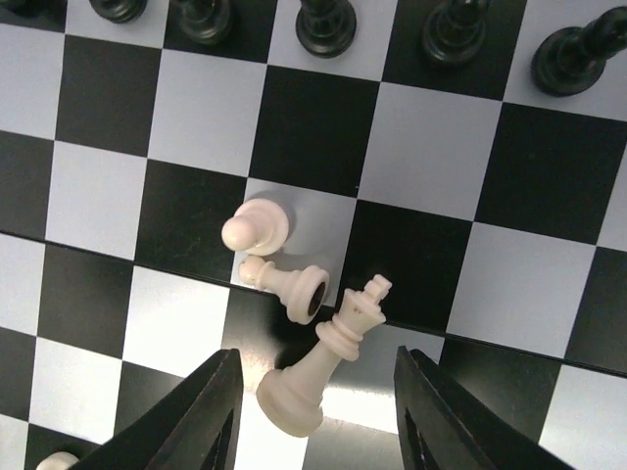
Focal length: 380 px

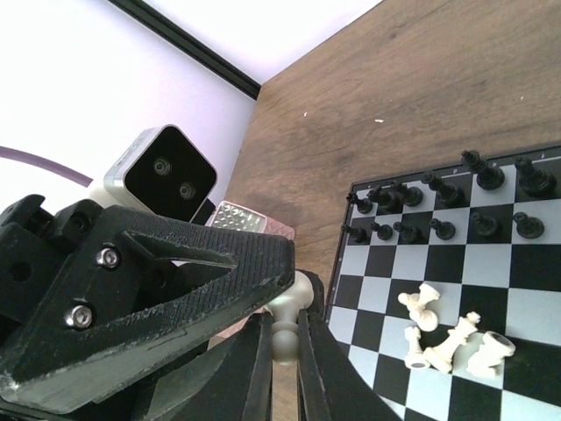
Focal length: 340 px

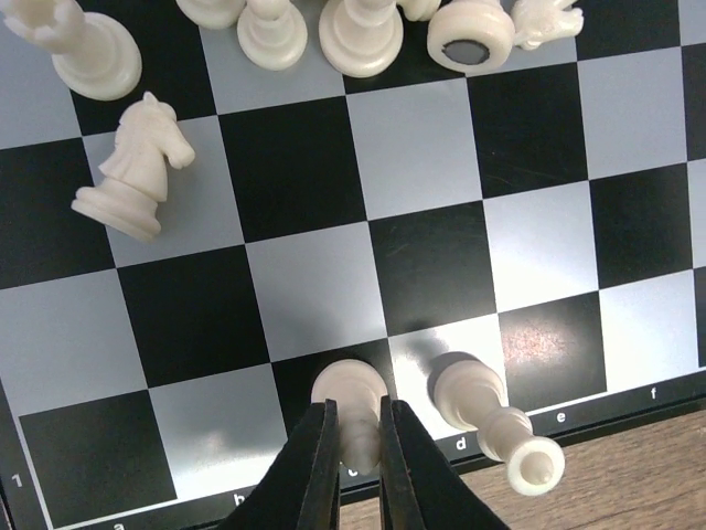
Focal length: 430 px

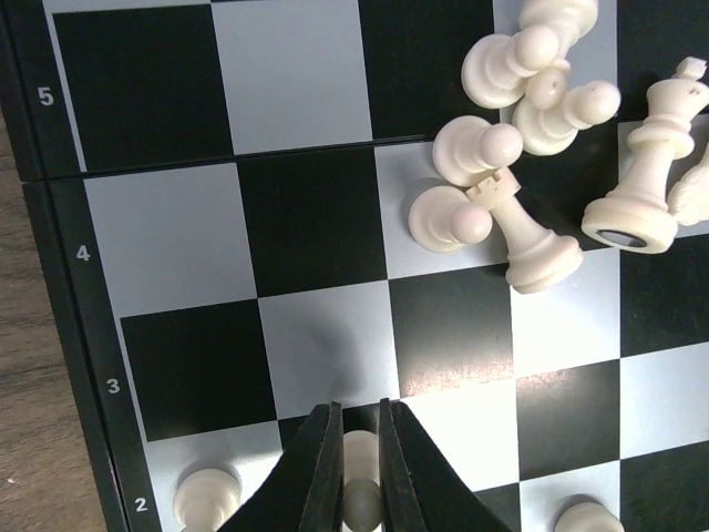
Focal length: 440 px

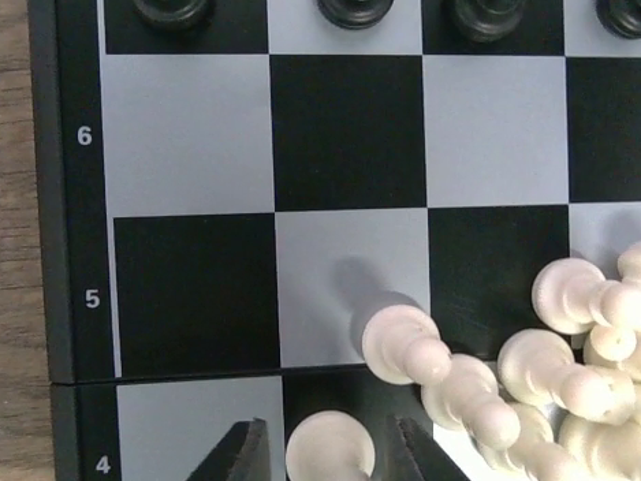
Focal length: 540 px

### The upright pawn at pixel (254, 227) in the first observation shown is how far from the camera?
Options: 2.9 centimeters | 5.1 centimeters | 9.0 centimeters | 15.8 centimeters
9.0 centimeters

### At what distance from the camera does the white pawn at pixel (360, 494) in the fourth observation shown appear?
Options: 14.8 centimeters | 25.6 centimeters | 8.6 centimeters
8.6 centimeters

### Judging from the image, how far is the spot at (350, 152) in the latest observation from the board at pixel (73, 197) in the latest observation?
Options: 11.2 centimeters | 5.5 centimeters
5.5 centimeters

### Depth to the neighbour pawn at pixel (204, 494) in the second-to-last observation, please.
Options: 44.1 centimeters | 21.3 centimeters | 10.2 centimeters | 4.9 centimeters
10.2 centimeters

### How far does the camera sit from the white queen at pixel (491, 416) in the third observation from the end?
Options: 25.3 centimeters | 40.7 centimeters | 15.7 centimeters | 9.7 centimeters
9.7 centimeters

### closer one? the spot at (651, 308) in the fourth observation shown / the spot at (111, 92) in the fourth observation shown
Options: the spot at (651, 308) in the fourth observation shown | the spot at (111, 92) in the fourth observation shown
the spot at (111, 92) in the fourth observation shown

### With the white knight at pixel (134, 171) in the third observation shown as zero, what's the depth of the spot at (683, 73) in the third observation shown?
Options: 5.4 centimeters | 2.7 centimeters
2.7 centimeters

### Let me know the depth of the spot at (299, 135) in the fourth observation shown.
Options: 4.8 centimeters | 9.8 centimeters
9.8 centimeters

